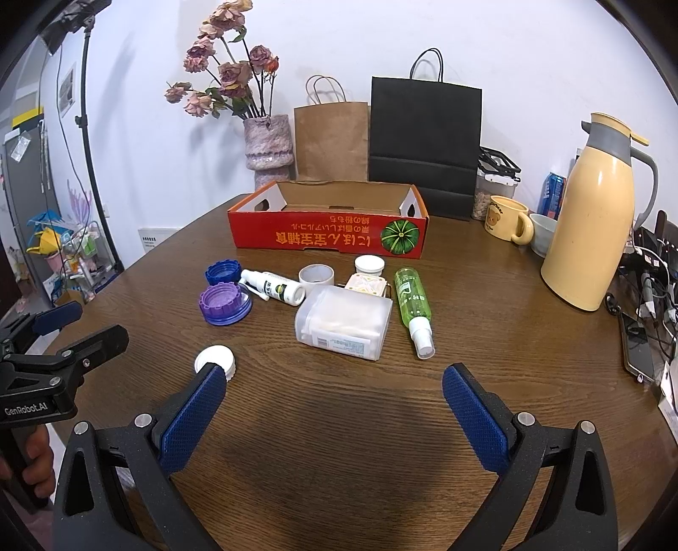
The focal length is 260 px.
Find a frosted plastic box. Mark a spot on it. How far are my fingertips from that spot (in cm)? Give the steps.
Where the fingertips would meet: at (337, 358), depth ≈ 12.9 cm
Frosted plastic box: at (340, 320), depth ≈ 23.2 cm
Ahead = object depth − fingertip depth = 23.2 − 12.9 = 10.3 cm
Right of the fingertips ≈ 0.3 cm
Down from the fingertips ≈ -0.7 cm
Straight-line distance = √(ahead² + right² + down²) = √(10.3² + 0.3² + (-0.7)²) = 10.3 cm
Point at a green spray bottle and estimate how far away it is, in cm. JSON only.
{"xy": [415, 310], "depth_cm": 25.8}
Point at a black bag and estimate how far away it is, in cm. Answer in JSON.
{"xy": [424, 125], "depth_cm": 46.0}
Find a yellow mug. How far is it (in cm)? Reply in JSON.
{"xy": [504, 218], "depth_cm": 44.4}
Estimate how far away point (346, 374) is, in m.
0.229
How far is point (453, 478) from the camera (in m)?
0.140
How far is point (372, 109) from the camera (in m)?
0.475
